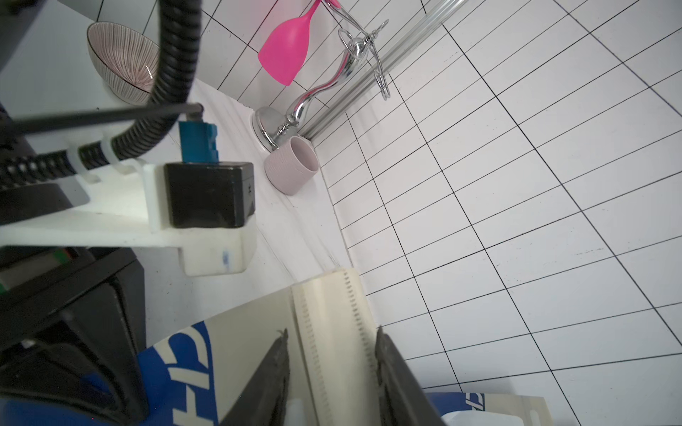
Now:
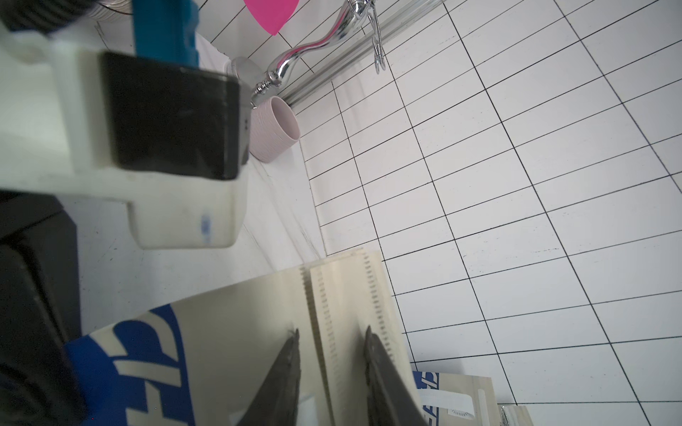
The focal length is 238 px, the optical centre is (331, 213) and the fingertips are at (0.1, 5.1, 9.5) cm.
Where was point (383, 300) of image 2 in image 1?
[362, 312]
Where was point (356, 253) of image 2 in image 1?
[336, 270]
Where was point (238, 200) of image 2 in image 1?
[246, 239]
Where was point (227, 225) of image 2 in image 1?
[239, 257]
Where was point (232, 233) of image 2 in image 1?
[243, 262]
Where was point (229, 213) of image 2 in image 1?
[240, 249]
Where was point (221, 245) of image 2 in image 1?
[237, 271]
